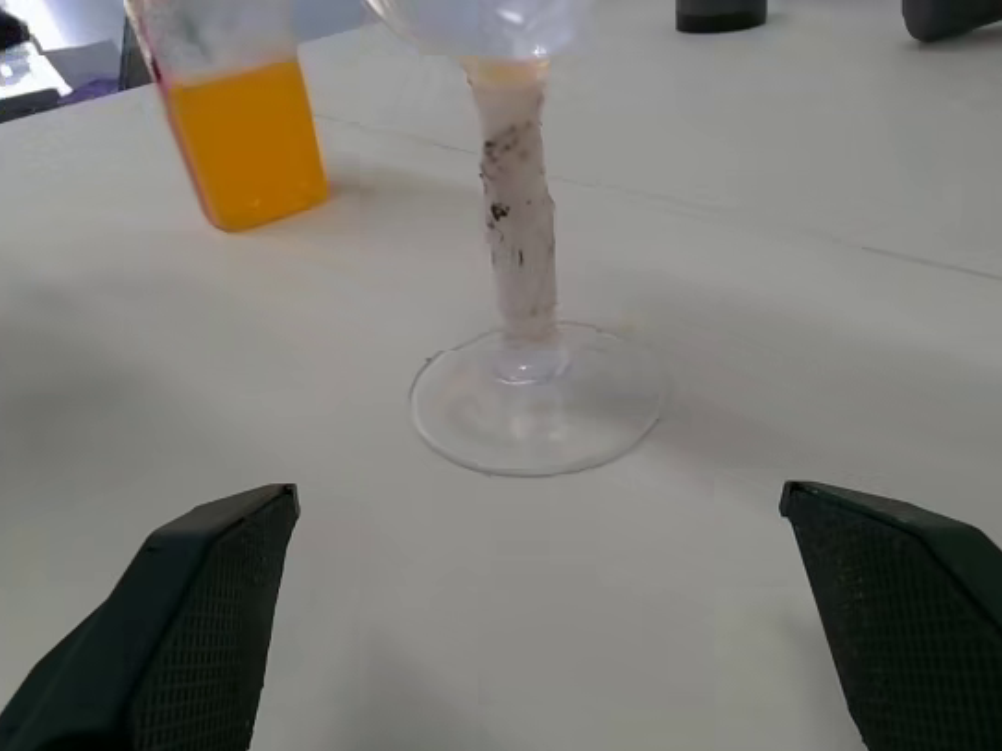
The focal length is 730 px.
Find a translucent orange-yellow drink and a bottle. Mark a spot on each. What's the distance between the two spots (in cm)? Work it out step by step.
Translucent orange-yellow drink: pixel (242, 124), depth: about 31.1 cm
Bottle: pixel (222, 52), depth: about 29.6 cm
Offset in the image plane: about 2.4 cm
Depth offset = 31.1 - 29.6 = 1.5 cm
Straight-line distance = sqrt(offset in the image plane^2 + depth offset^2) = sqrt(2.4^2 + 1.5^2) = 2.8 cm
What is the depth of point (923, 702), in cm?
7.2
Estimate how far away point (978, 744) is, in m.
0.064
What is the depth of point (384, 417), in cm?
20.0
